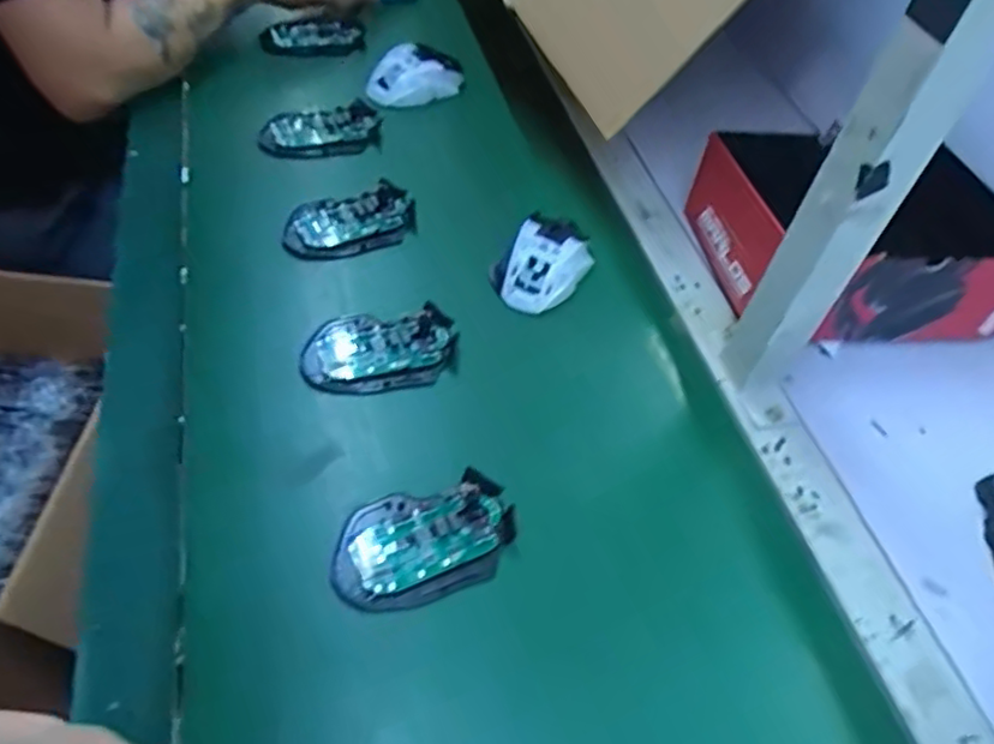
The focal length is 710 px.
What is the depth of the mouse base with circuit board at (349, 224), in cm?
63.2
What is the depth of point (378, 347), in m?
0.53
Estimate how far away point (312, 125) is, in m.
0.71
